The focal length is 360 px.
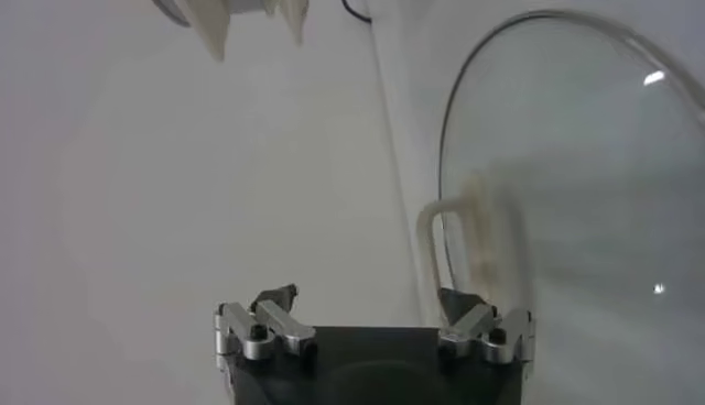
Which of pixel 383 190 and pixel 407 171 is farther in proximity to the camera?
pixel 383 190

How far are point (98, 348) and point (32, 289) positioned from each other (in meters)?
0.131

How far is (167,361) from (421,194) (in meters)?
0.450

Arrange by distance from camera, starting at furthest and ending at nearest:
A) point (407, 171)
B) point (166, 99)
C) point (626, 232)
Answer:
point (166, 99) > point (407, 171) > point (626, 232)

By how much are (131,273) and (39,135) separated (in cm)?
25.2

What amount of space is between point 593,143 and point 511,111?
71 mm

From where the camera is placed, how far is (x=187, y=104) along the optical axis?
0.562 meters

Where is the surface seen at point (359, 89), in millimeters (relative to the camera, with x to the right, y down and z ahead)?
(9, -182, 577)

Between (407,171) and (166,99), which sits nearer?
(407,171)

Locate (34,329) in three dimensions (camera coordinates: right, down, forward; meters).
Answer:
(-0.474, 0.186, 0.533)

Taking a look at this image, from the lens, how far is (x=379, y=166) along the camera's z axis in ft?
1.883

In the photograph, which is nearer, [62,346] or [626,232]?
[626,232]

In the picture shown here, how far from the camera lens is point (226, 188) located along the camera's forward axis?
1.835ft

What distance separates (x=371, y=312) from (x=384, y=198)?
0.583 feet

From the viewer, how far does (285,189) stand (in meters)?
0.565

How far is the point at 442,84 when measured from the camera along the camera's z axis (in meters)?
0.342

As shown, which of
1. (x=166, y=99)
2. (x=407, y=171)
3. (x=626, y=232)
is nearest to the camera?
(x=626, y=232)

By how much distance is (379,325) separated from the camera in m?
0.563

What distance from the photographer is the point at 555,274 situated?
0.751 feet

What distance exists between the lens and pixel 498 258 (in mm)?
298

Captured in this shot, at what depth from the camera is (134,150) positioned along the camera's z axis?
1.815 ft

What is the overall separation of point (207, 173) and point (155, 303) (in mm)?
211

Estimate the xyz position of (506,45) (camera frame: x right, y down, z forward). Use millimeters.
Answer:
(98, -102, 232)
